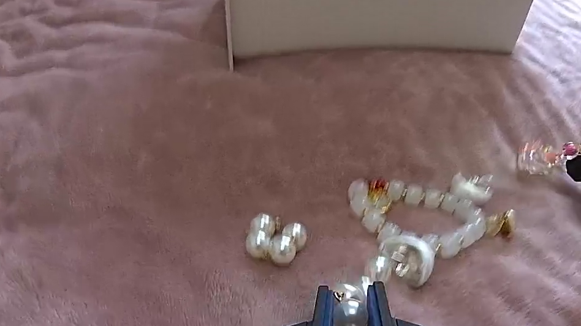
Find the depth of the pink bedspread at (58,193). Give it in cm. No need to be exact.

~17 cm

